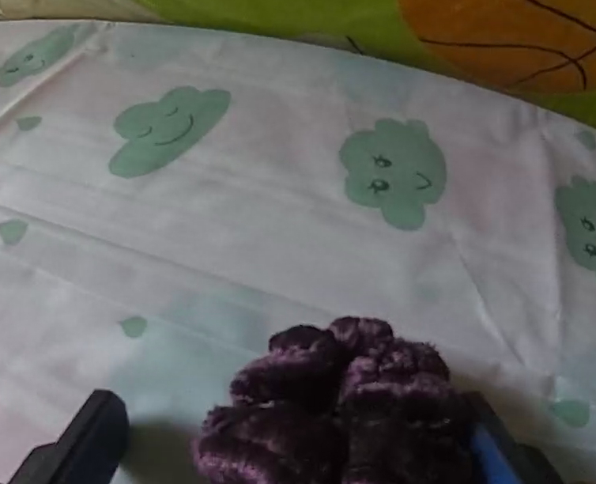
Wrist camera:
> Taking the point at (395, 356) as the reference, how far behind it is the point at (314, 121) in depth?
10.4 cm.
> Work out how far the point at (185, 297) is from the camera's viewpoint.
14.4 cm.
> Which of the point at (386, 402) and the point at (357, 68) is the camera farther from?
The point at (357, 68).
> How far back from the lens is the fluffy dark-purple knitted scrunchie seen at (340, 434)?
9.0 cm.
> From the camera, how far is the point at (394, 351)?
10.4 cm.
